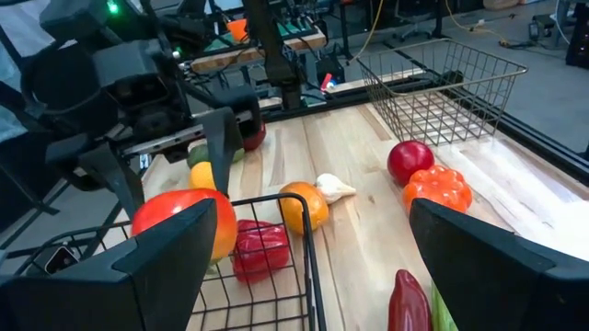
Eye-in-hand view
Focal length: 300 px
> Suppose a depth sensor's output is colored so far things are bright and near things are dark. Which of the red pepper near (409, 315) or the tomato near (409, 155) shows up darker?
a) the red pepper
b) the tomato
a
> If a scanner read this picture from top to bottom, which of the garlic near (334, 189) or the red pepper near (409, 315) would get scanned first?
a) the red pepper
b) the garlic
b
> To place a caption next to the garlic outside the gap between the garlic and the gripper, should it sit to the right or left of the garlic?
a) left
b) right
b
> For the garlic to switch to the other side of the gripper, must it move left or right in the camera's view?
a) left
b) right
a
